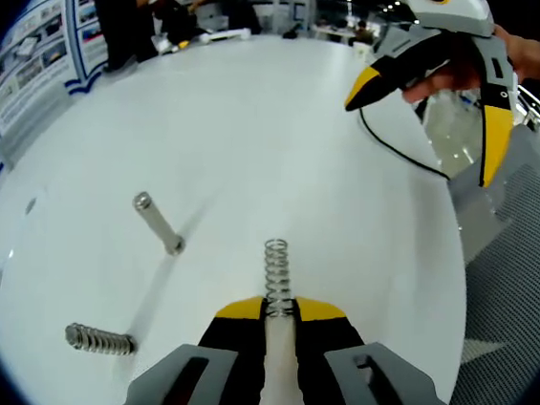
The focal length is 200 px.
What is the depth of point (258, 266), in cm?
13.4
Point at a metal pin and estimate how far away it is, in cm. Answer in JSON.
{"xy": [144, 205], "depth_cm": 9.4}
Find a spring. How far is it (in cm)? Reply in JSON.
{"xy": [278, 296], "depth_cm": 11.8}
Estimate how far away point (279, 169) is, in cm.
19.1
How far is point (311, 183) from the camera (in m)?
0.181
